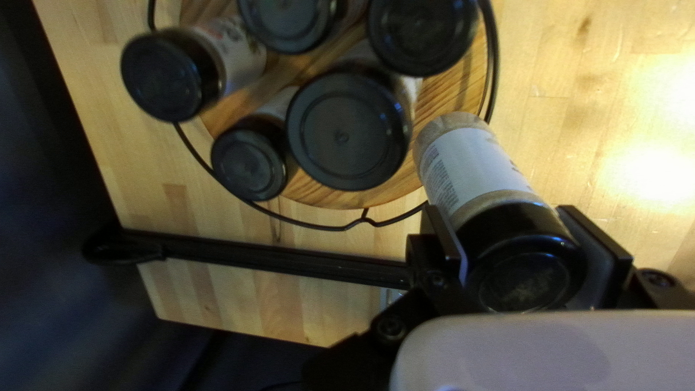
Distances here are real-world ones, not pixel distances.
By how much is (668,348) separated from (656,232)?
12.09 inches

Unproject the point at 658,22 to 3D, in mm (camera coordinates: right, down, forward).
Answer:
(198, -114, 240)

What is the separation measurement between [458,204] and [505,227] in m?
0.024

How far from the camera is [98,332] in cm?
58.1

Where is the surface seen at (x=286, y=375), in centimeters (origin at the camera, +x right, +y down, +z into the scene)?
(-12.3, 35.9, 78.7)

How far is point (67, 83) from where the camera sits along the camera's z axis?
360 mm

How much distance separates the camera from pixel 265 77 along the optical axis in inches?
11.34

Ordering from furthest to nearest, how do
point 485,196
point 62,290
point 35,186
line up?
point 62,290
point 35,186
point 485,196

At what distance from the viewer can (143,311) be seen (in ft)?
2.179

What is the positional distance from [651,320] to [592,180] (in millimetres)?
261

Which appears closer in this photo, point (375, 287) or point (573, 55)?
point (573, 55)

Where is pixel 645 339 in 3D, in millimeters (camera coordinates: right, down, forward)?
(59, 27, 74)

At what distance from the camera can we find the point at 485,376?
0.069 metres

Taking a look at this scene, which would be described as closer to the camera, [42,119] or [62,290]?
[42,119]

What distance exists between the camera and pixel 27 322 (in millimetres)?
480

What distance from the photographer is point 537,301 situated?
0.439 feet

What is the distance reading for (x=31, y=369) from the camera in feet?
1.602

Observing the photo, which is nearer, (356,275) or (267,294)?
(356,275)

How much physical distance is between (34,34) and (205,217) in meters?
0.329

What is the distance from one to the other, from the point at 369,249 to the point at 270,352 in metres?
0.567

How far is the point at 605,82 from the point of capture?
26.4 cm

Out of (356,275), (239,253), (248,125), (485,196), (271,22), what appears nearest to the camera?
(485,196)

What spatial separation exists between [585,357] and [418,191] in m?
0.270
